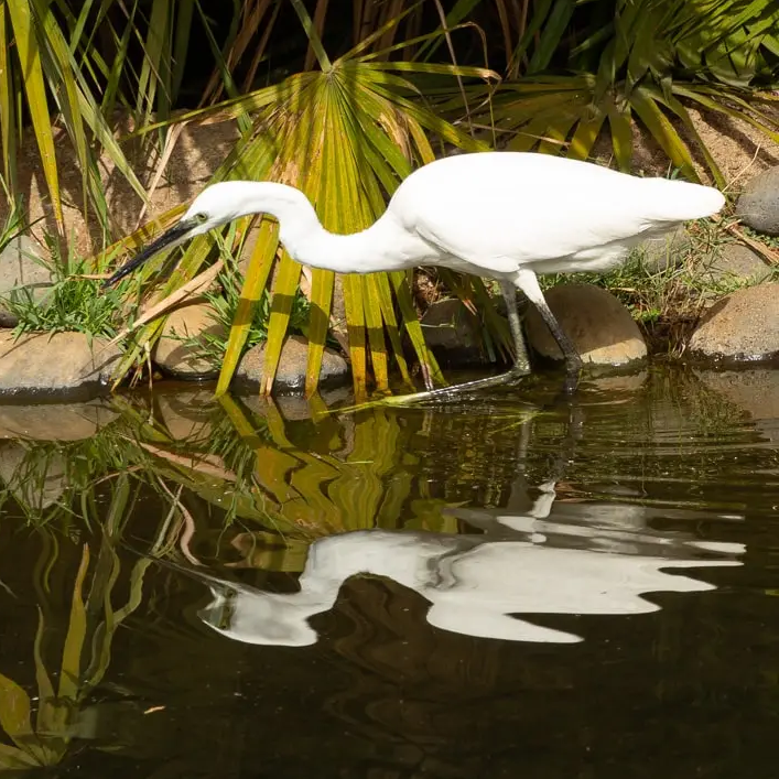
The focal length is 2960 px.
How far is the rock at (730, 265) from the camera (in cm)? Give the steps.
Endpoints: (697, 265), (772, 270)
True size ~ 33.5 cm
Apparent size = sqrt((772 - 697)**2 + (270 - 265)**2) = 75 px
Depth = focal length * true size / apparent size = 2960 * 33.5 / 75 = 1322.1 cm
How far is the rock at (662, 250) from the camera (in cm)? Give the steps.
Endpoints: (640, 262), (689, 238)
True size ~ 24.5 cm
Apparent size = sqrt((689 - 640)**2 + (262 - 238)**2) = 55 px
Depth = focal length * true size / apparent size = 2960 * 24.5 / 55 = 1318.5 cm
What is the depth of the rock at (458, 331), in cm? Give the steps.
Endpoints: (453, 298), (453, 365)
True size ~ 28.6 cm
Apparent size = 365 - 298 = 67 px
Depth = focal length * true size / apparent size = 2960 * 28.6 / 67 = 1263.5 cm
